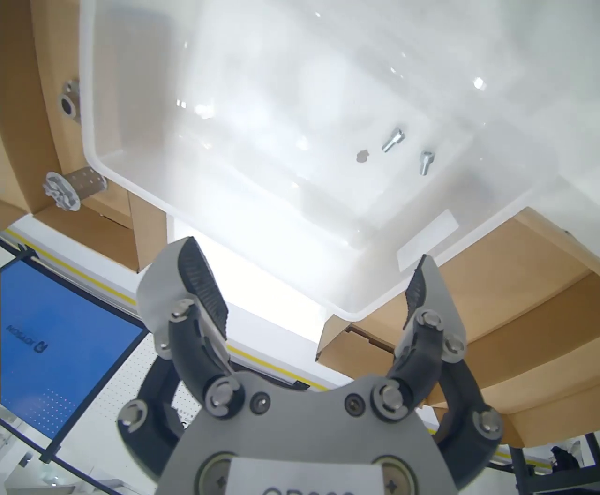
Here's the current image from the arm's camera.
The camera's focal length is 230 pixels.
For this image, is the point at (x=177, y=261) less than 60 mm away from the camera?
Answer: Nope
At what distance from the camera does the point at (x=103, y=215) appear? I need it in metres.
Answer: 0.369 m, roughly.
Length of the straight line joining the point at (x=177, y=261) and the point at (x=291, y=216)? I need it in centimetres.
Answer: Somewhere around 19.5 cm.
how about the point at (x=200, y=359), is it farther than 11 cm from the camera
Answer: Nope
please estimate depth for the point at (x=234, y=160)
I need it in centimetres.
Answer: Approximately 25.6 cm.
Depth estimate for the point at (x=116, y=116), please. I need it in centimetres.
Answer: It's about 18.1 cm away.
